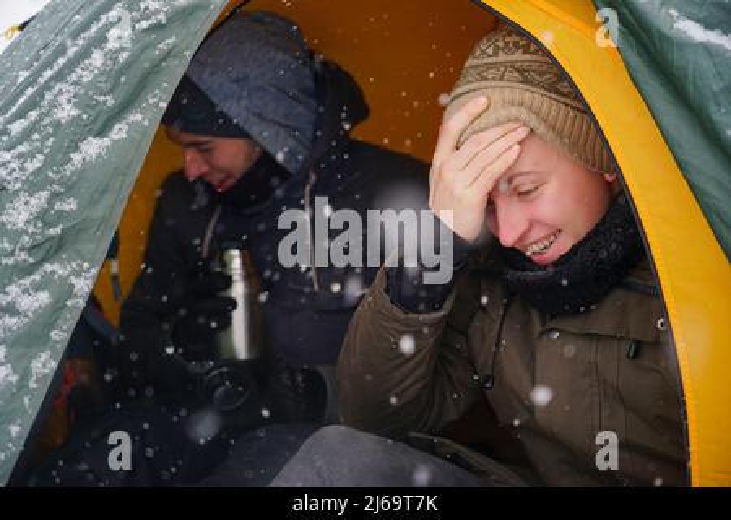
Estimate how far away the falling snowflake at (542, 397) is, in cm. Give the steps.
Edges: (529, 396), (552, 396)
Real span ≈ 4.2 cm
Apparent span = 552 − 529 = 23 px
Focal length ≈ 880 px
Depth = focal length × real span / apparent span = 880 × 4.2 / 23 = 160.7 cm
